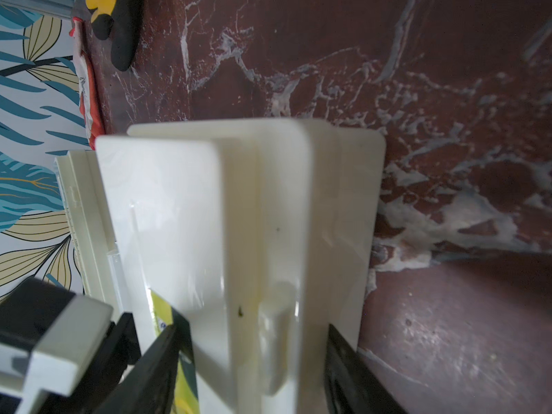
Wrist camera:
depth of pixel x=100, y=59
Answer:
35.7 cm
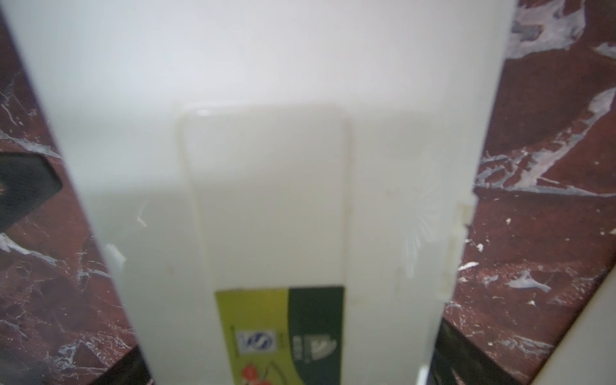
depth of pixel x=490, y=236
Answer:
14.0 cm
